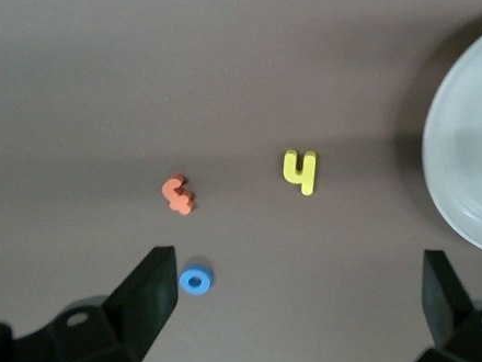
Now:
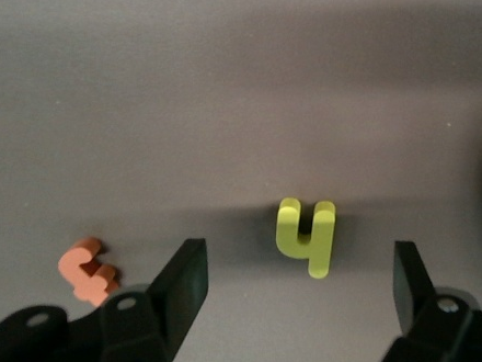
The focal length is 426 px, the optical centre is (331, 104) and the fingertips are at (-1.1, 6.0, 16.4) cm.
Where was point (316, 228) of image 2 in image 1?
[305, 166]
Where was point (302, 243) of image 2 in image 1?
[297, 174]
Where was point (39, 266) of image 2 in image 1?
[151, 189]
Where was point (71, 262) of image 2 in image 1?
[169, 187]
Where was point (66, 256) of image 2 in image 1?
[166, 184]
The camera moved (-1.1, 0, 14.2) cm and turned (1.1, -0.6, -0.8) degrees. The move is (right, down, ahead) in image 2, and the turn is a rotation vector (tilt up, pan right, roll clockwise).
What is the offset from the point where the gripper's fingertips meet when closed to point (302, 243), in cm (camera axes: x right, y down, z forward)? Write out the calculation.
Match in image 1: (297, 174)
Lens distortion: small
Without the rotation = (297, 174) rotated by (-1.1, 0.6, 0.8) degrees = (300, 182)
Shift in y = 182 − 243 = -61 px
Pixels from centre = 182 − 104 = 78 px
Depth = (focal length × move down − pixels from centre × move ahead) ÷ shift = (426 × 0 − 78 × 14.2) ÷ (-61) = (0 − 1107.6) ÷ (-61) = -1107.6 ÷ (-61) = 18.2 cm
Right of the camera = (x − centre x) × depth ÷ focal length = (302 − 331) × 18.2 ÷ 426 = -1.2 cm
Down from the camera = (y − centre y) × depth ÷ focal length = (243 − 104) × 18.2 ÷ 426 = 5.9 cm
Offset = (right, down, depth) − fingertips = (-1.2, 5.9, 18.2) − (-1.1, 6.0, 16.4) = (-0.1, -0.1, 1.8) cm
Between the fingers? no
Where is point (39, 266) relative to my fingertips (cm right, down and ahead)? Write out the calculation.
Match in image 1: (151, 189)
Lens distortion: small
Without the rotation = (151, 189) rotated by (-1.1, 0.6, 0.8) degrees = (154, 195)
Shift in x = 154 − 39 = 115 px
Pixels from centre = 154 − 331 = -177 px
Depth = (focal length × move right − pixels from centre × move ahead) ÷ shift = (426 × (-1.1) − (-177) × 14.2) ÷ 115 = (-468.6 − (-2513.4)) ÷ 115 = 2044.8 ÷ 115 = 17.8 cm
Right of the camera ≈ -12.4 cm
Down from the camera ≈ 6.8 cm
Offset = (right, down, depth) − fingertips = (-12.4, 6.8, 17.8) − (-1.1, 6.0, 16.4) = (-11.3, 0.8, 1.4) cm
Between the fingers? no
